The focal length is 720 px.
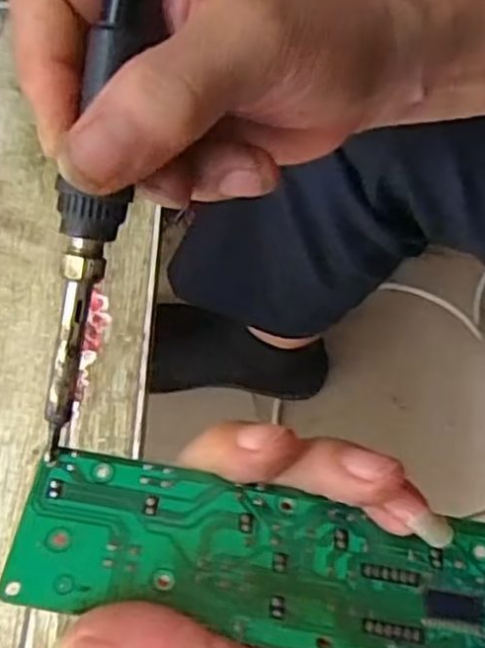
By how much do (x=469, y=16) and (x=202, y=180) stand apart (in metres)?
0.109

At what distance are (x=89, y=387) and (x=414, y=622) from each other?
171 mm

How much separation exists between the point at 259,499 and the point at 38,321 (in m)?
0.154

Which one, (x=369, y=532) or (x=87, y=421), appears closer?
(x=369, y=532)

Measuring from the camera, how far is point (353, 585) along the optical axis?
207mm

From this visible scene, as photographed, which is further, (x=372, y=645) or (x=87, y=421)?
(x=87, y=421)

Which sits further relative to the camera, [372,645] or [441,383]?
[441,383]

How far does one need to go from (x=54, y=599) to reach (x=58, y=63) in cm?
14.4

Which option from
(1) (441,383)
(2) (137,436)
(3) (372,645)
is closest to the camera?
(3) (372,645)

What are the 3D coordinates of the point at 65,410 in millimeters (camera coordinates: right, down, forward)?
(-51, 25, 210)

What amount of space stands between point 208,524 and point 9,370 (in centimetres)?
14.8

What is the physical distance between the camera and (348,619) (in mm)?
200

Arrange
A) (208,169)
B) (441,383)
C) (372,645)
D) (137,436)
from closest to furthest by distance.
(372,645)
(208,169)
(137,436)
(441,383)

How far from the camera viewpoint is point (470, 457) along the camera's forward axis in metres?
0.792

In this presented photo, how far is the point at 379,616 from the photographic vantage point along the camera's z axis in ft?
0.662

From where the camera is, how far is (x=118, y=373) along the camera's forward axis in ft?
1.048

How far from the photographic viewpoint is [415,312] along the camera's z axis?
83.1cm

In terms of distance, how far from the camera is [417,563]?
0.213 meters

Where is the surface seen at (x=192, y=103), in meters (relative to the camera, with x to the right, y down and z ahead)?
(-0.013, -0.057, 0.182)

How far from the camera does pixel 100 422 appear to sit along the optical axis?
0.313 meters

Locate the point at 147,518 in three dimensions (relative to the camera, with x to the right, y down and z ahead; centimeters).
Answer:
(-2.7, 5.5, 20.9)

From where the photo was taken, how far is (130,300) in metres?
0.331

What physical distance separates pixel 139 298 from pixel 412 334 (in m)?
0.553
